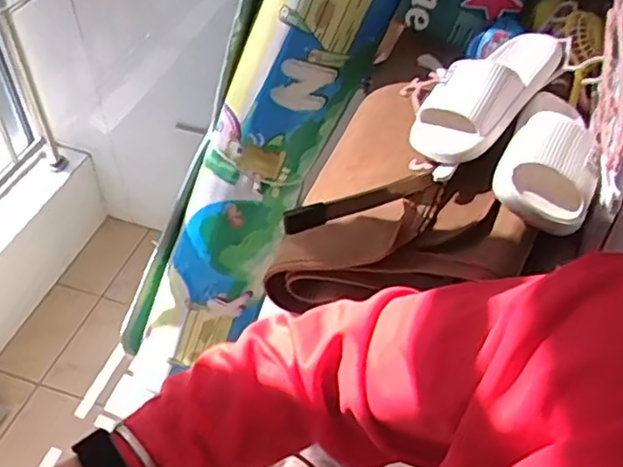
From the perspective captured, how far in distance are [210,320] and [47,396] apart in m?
0.543

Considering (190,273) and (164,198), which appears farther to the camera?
(164,198)

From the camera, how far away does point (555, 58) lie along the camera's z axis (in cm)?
82.7

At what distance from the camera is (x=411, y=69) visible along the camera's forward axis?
1053 mm

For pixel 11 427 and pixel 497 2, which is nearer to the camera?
pixel 497 2

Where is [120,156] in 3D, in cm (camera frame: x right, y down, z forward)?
(-50.8, -20.4, 171.8)

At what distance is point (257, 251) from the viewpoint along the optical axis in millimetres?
1224

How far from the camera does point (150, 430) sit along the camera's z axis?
1.257 ft

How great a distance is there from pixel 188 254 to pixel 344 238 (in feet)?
1.786

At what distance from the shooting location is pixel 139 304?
4.781 feet

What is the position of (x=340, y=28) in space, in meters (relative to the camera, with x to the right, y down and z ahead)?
(0.044, -0.305, 0.961)

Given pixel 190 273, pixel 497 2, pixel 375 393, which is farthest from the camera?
pixel 190 273

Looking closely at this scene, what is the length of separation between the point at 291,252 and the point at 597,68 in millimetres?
447

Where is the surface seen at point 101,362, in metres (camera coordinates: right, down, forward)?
(-0.525, 0.323, 1.618)

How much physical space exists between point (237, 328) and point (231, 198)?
0.367 meters

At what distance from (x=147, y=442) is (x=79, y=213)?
150.7 cm

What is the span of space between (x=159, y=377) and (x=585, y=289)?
4.232 feet

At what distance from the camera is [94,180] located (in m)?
1.769

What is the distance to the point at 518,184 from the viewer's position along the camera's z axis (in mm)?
674

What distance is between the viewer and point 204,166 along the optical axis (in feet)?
3.670

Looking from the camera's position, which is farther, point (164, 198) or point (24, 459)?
point (164, 198)

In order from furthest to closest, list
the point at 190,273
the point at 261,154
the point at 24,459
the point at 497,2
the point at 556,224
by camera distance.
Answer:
the point at 24,459, the point at 190,273, the point at 261,154, the point at 497,2, the point at 556,224

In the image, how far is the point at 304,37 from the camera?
0.943 metres
